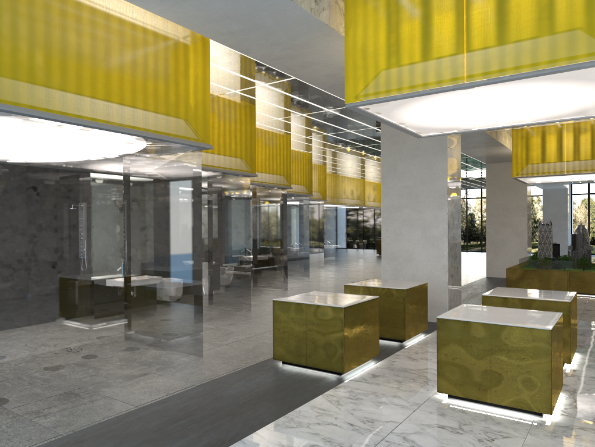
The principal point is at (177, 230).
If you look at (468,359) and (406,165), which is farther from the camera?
(406,165)

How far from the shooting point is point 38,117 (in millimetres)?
6485

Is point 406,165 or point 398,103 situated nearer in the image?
point 398,103

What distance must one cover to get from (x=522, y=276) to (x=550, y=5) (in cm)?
1564

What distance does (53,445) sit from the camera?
550 centimetres

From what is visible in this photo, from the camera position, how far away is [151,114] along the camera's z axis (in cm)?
802

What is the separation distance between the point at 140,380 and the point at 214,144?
6956mm

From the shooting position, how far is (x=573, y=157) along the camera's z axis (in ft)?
55.1

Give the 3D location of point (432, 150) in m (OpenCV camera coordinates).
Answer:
(6.43, -2.03, 12.49)

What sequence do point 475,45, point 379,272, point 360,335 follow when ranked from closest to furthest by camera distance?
point 475,45, point 360,335, point 379,272

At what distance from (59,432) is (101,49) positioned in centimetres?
523

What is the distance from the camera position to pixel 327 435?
5746 mm

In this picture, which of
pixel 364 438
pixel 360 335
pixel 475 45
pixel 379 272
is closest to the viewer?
pixel 364 438

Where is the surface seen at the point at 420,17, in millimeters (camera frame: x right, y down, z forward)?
(3176, -2777, 6450)

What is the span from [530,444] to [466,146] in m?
15.6

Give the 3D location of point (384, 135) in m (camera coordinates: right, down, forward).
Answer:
(5.57, -2.54, 13.26)

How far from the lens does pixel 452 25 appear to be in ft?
20.3

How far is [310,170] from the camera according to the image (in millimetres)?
23446

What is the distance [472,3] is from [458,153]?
798cm

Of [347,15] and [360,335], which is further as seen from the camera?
[360,335]

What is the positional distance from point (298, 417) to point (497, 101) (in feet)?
16.9

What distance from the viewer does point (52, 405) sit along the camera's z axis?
22.1 feet

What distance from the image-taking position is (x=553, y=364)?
619 centimetres
